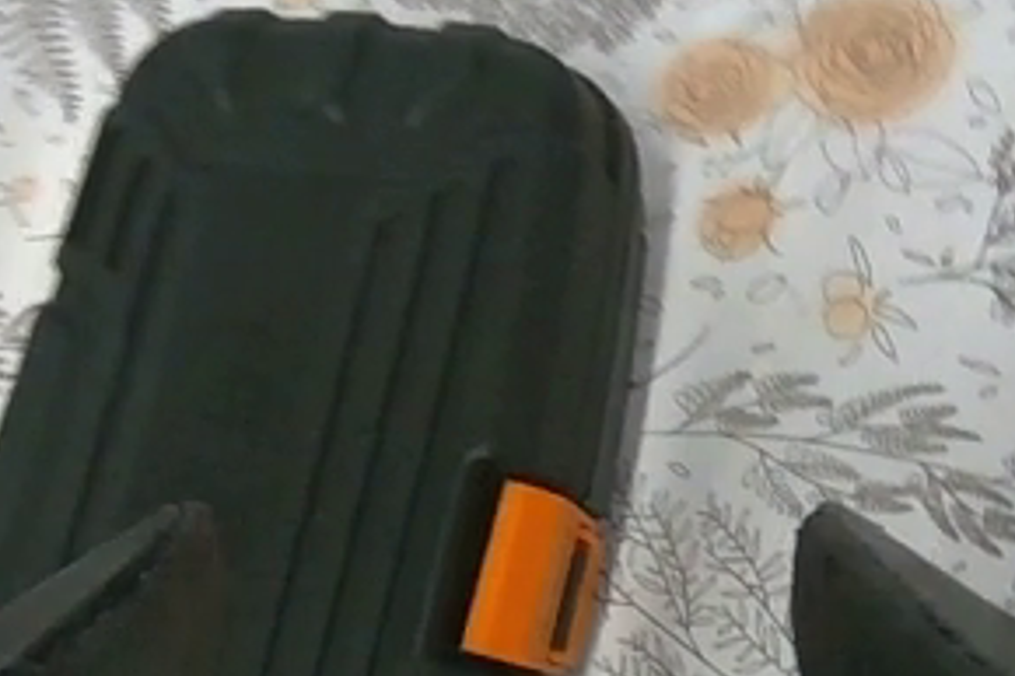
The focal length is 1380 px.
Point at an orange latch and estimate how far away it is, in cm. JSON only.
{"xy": [537, 593], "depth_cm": 28.5}
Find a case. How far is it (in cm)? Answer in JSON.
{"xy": [341, 309], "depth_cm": 30.3}
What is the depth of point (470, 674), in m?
0.28
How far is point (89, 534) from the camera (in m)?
0.31
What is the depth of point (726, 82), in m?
0.36
